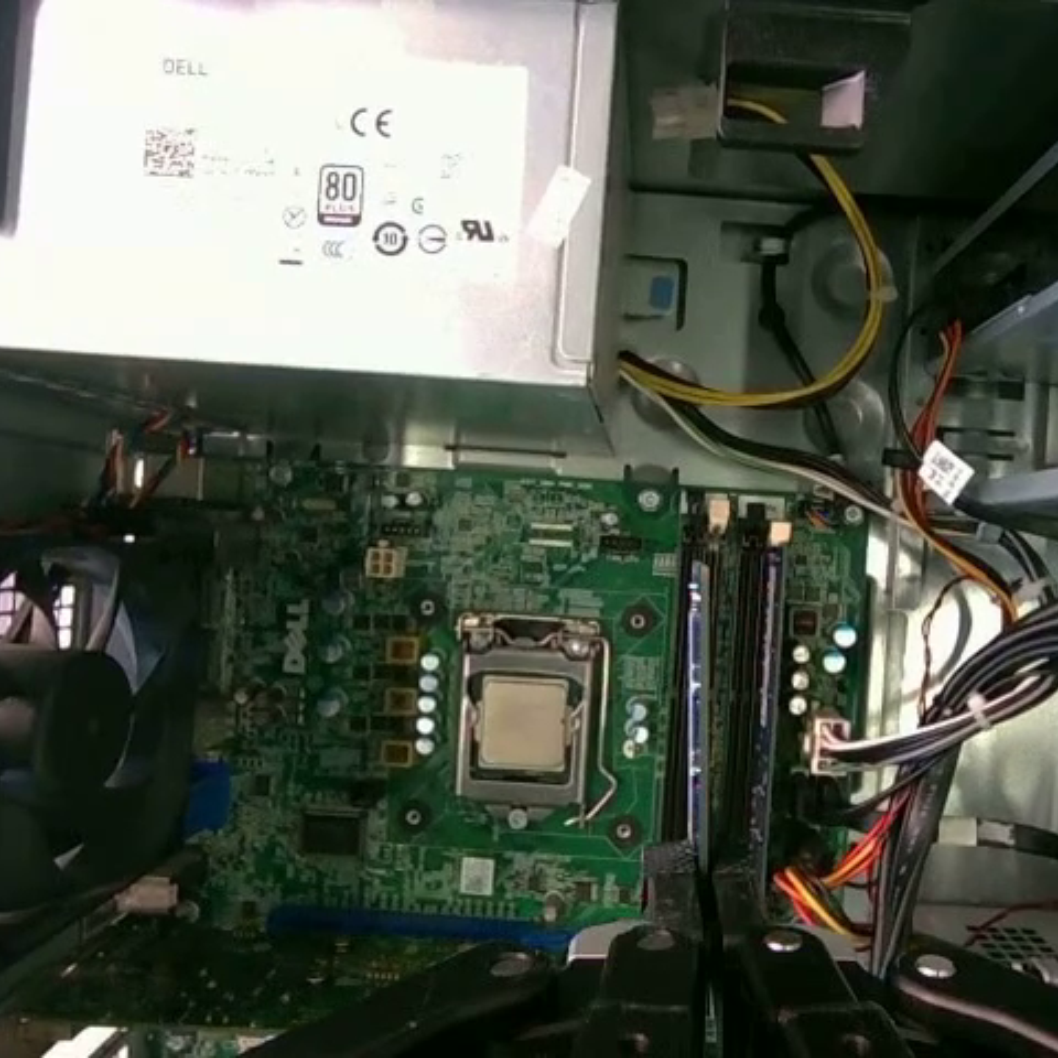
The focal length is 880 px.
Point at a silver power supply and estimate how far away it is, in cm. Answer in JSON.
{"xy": [278, 177], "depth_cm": 17.0}
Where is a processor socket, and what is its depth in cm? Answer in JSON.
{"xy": [534, 726], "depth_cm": 30.5}
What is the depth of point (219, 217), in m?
0.170
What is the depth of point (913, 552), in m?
0.315
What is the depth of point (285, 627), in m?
0.310
